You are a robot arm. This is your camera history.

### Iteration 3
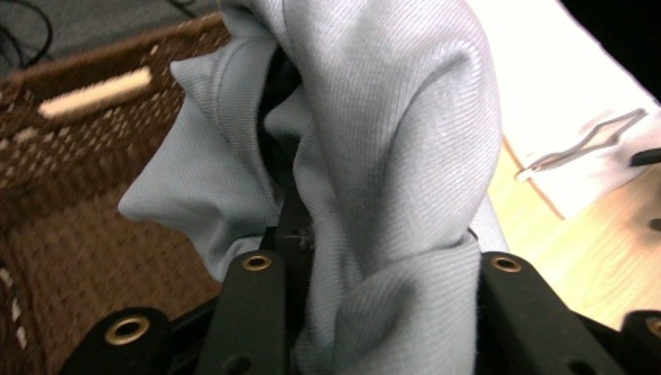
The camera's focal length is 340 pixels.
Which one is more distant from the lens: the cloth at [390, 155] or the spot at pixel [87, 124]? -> In terms of distance to the camera, between the cloth at [390, 155] and the spot at pixel [87, 124] the larger belongs to the spot at pixel [87, 124].
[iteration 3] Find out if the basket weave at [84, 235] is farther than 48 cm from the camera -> no
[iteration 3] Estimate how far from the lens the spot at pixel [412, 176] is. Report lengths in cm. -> The range from the camera to the spot at pixel [412, 176] is 6.5 cm.

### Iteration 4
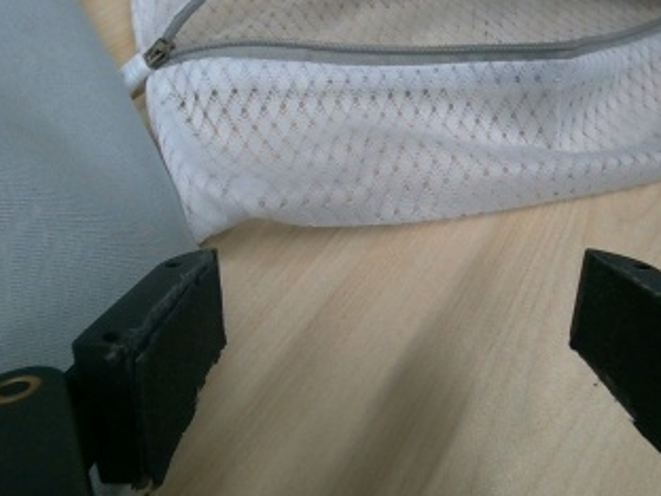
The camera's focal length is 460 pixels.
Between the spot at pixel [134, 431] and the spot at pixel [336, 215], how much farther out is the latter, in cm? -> The distance from the camera to the spot at pixel [336, 215] exceeds that to the spot at pixel [134, 431] by 8.1 cm.

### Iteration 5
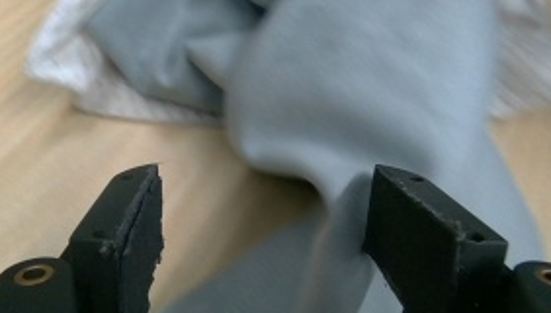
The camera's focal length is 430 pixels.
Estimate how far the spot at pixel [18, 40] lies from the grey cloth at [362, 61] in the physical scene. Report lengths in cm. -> The distance separating the grey cloth at [362, 61] and the spot at pixel [18, 40] is roughly 14.8 cm.

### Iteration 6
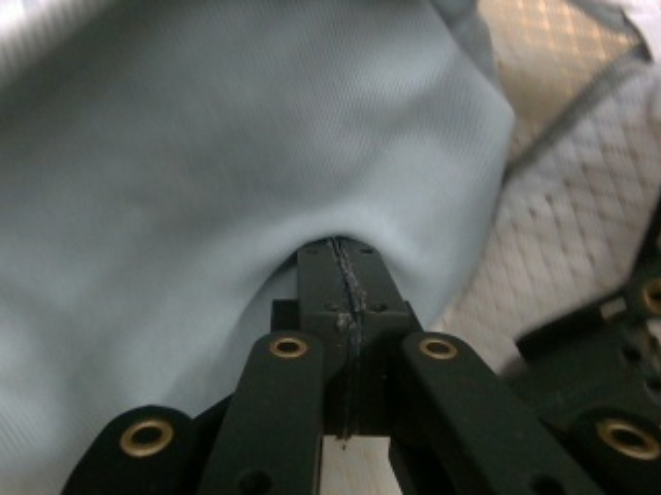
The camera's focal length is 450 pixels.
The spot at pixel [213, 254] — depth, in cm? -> The distance between the lens and the spot at pixel [213, 254] is 11.1 cm.
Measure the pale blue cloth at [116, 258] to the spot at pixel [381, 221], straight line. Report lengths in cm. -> The distance from the pale blue cloth at [116, 258] to the spot at pixel [381, 221] is 6.9 cm.

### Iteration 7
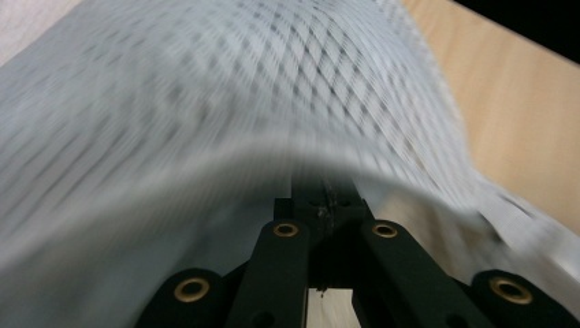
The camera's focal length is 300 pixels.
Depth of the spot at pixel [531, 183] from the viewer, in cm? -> The spot at pixel [531, 183] sits 17.2 cm from the camera.
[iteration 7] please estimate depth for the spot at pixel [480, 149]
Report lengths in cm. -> The spot at pixel [480, 149] is at a depth of 17.8 cm.
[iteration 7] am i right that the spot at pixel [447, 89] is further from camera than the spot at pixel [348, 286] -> yes
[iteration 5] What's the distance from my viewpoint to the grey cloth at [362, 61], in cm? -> The estimated depth of the grey cloth at [362, 61] from the camera is 13.4 cm.
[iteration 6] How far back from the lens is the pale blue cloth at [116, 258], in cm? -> Seen from the camera, the pale blue cloth at [116, 258] lies at a depth of 10.0 cm.
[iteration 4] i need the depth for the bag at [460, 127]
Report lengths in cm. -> The camera is separated from the bag at [460, 127] by 15.9 cm.
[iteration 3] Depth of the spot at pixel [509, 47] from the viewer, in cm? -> Measured from the camera, the spot at pixel [509, 47] is 49.5 cm away.
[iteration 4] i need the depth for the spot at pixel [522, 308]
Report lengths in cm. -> The spot at pixel [522, 308] is at a depth of 14.0 cm.
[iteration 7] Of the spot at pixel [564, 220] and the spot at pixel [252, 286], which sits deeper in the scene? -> Of the spot at pixel [564, 220] and the spot at pixel [252, 286], the one sitting further away is the spot at pixel [564, 220].
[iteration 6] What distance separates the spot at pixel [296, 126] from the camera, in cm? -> The distance from the camera to the spot at pixel [296, 126] is 10.7 cm.
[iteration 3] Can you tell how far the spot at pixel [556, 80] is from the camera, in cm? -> The camera sees the spot at pixel [556, 80] at a depth of 48.5 cm.
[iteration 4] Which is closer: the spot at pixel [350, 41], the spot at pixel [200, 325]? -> Depth-wise, of the spot at pixel [350, 41] and the spot at pixel [200, 325], the nearer is the spot at pixel [200, 325].
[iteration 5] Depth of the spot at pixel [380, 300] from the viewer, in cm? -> The distance between the lens and the spot at pixel [380, 300] is 10.1 cm.
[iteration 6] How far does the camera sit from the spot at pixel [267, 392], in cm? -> The spot at pixel [267, 392] sits 6.2 cm from the camera.
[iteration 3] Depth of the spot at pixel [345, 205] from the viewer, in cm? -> From the lens, the spot at pixel [345, 205] is about 7.7 cm away.
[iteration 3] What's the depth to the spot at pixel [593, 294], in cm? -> Measured from the camera, the spot at pixel [593, 294] is 36.9 cm away.
